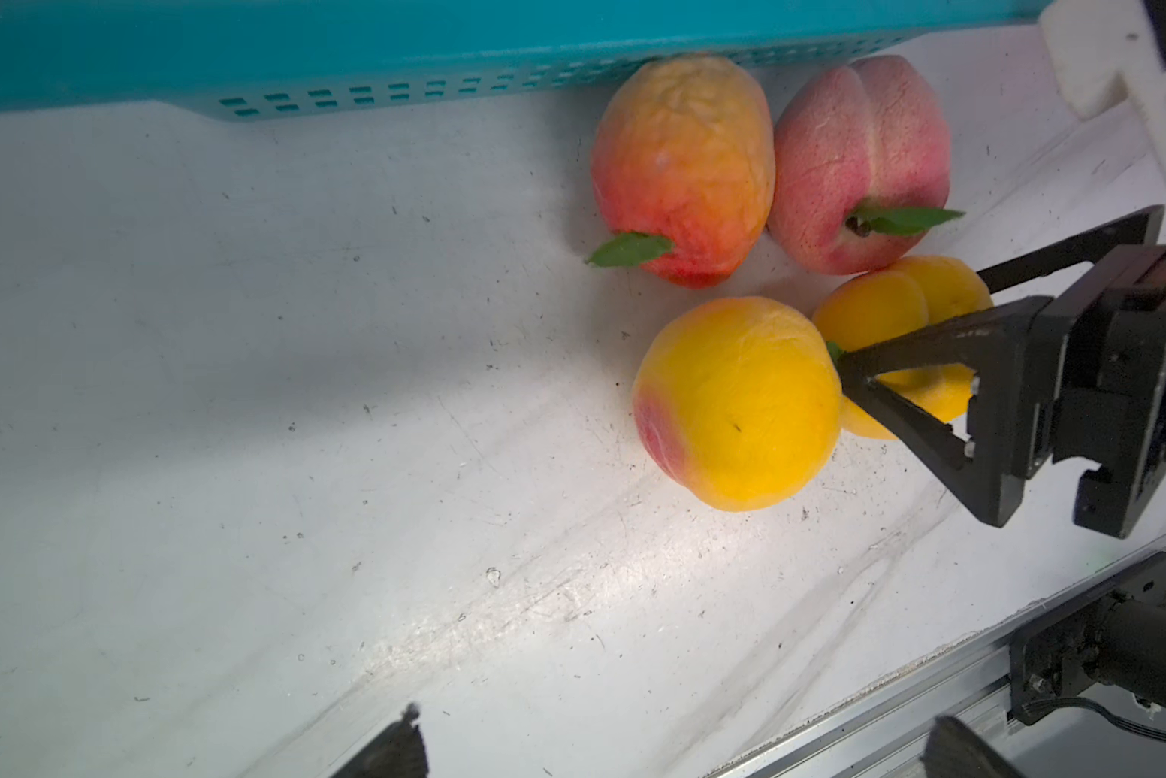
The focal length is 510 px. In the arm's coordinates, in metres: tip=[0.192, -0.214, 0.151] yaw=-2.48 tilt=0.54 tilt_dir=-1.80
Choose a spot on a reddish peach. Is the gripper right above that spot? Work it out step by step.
Reddish peach: at (862, 133)
Where the gripper would land: (526, 535)
Error right in the image ≈ 0.110 m
Error up in the image ≈ 0.143 m
Image right, in the arm's axes = (cos(yaw), sin(yaw)) = (cos(-2.48), sin(-2.48)) = (-0.789, -0.614)
Image up, in the arm's axes = (-sin(yaw), cos(yaw)) = (0.614, -0.789)
Move = error right × image right + error up × image up = 0.110 × (-0.789, -0.614) + 0.143 × (0.614, -0.789) = (0.001, -0.180) m
Target = tip + move = (0.192, -0.214) + (0.001, -0.180) = (0.193, -0.394) m
Length of the move = √(0.001² + (-0.180)²) = 0.180 m
Lined up (within 0.02 m)? 0.180 ≥ 0.02, so no
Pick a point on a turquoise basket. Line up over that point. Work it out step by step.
Turquoise basket: at (241, 61)
Where the gripper would land: (526, 535)
Error right in the image ≈ -0.060 m
Error up in the image ≈ 0.112 m
Image right, in the arm's axes = (cos(yaw), sin(yaw)) = (cos(-2.48), sin(-2.48)) = (-0.789, -0.614)
Image up, in the arm's axes = (-sin(yaw), cos(yaw)) = (0.614, -0.789)
Move = error right × image right + error up × image up = -0.060 × (-0.789, -0.614) + 0.112 × (0.614, -0.789) = (0.116, -0.052) m
Target = tip + move = (0.192, -0.214) + (0.116, -0.052) = (0.308, -0.266) m
Length of the move = √(0.116² + (-0.052)²) = 0.127 m
Lined up before the move (within 0.02 m)? 0.127 ≥ 0.02, so no
